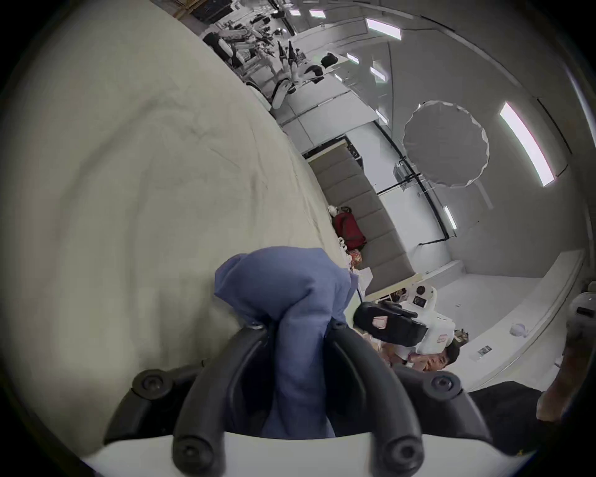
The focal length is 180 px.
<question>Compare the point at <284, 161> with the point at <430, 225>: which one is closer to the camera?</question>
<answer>the point at <284, 161></answer>
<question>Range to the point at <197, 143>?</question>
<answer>6.6 in</answer>
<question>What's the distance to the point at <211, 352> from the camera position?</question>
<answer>3.5 in</answer>
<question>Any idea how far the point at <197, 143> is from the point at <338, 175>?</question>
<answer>47.7 in</answer>
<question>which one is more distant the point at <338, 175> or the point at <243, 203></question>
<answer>the point at <338, 175></answer>
